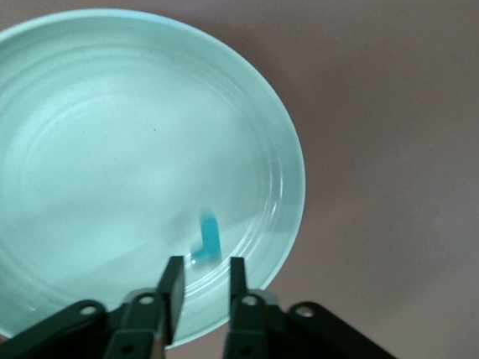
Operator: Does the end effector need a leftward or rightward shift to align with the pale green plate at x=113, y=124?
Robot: left
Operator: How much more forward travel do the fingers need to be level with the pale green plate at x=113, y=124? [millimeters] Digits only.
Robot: 21
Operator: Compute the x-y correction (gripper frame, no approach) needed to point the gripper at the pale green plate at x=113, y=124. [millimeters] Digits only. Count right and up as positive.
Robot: [-52, 77]
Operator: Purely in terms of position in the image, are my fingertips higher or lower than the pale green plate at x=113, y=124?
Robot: lower
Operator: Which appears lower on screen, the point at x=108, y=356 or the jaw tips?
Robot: the point at x=108, y=356
